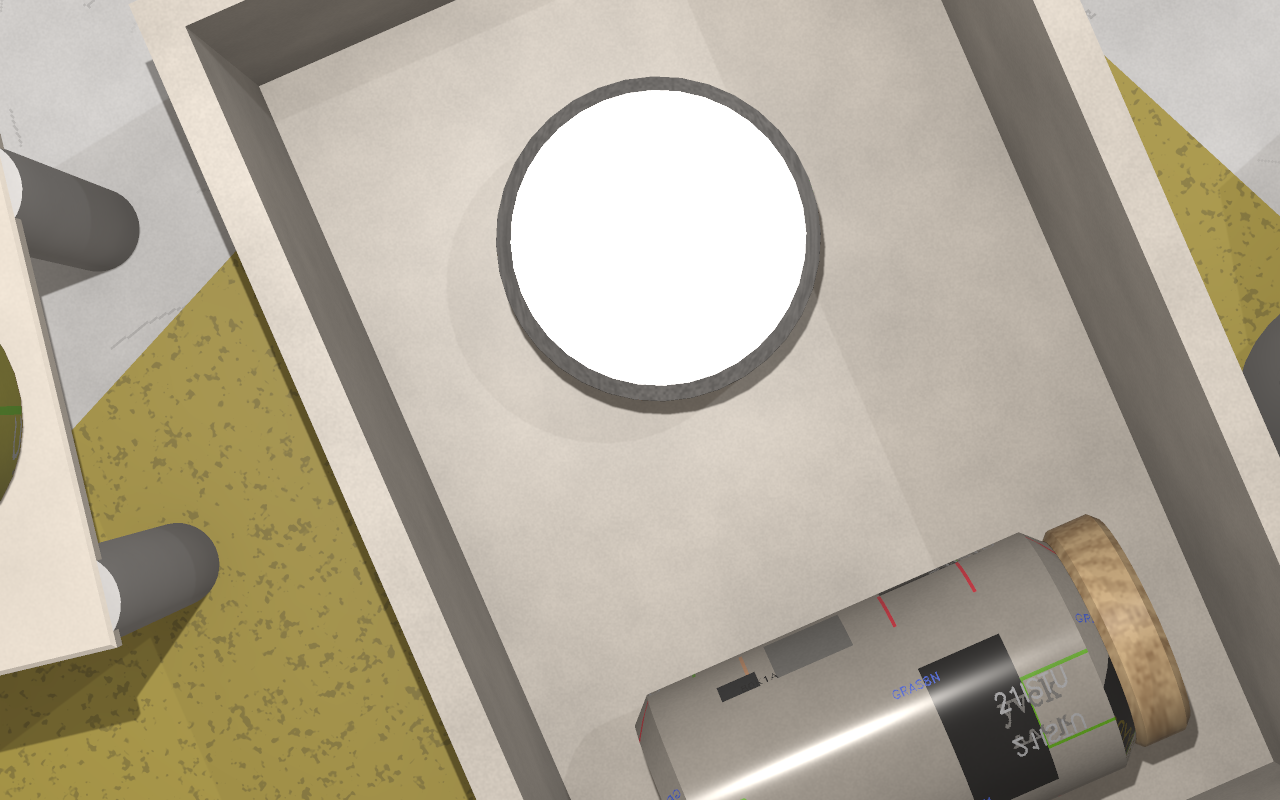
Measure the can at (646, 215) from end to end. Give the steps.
Physical span ≈ 8.4 cm
Endpoints: (585, 94), (730, 383)
Span in the image = √((730 - 585)² + (383 - 94)²) = 323 px
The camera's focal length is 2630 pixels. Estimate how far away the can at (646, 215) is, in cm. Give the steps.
Distance = focal length × physical span / span in the image = 2630 × 8.4 / 323 = 68.4 cm
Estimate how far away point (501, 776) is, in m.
0.604
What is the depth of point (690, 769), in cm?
65.8
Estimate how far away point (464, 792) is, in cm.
72.4
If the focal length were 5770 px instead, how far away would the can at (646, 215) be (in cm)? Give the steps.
Distance = focal length × physical span / span in the image = 5770 × 8.4 / 323 = 150.1 cm
